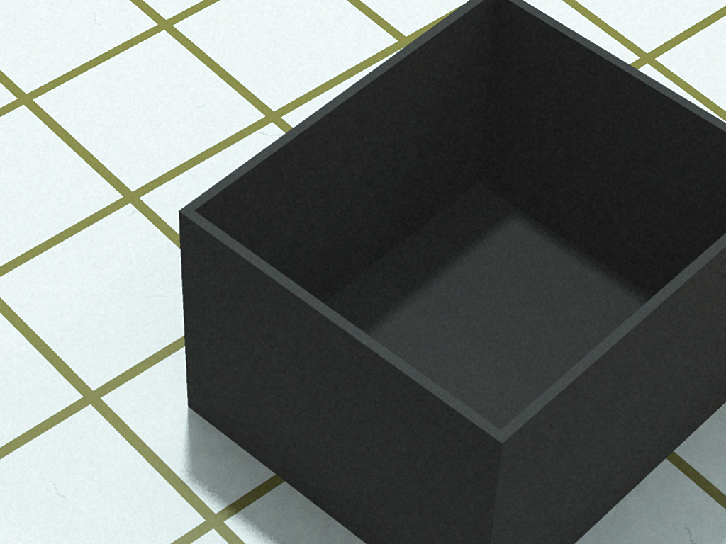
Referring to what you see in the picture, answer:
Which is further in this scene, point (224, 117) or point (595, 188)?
point (224, 117)

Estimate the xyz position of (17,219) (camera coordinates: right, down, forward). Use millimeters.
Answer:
(-102, -16, 688)

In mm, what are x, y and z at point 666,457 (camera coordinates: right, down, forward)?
(83, 51, 634)

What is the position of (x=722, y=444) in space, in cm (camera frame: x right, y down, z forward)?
(9.9, 4.7, 63.8)

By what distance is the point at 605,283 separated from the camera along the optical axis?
0.673 m

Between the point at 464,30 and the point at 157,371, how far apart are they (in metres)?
0.128

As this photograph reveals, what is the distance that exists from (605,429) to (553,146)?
109 mm

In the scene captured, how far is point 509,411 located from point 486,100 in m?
0.094

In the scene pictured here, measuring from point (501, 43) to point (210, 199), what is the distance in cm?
11.2

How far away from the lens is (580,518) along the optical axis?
60.7 cm

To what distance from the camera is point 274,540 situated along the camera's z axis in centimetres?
61.3

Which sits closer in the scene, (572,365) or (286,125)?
(572,365)

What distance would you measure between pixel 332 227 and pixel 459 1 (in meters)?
0.143

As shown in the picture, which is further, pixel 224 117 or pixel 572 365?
pixel 224 117

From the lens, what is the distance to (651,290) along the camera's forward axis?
2.193ft

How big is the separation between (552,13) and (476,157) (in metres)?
0.087

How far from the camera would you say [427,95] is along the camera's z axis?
2.120 feet

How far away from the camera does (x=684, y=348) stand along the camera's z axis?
0.598 meters

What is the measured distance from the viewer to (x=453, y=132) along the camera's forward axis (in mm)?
670

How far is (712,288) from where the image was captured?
59.0 cm

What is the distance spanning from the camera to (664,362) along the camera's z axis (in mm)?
592
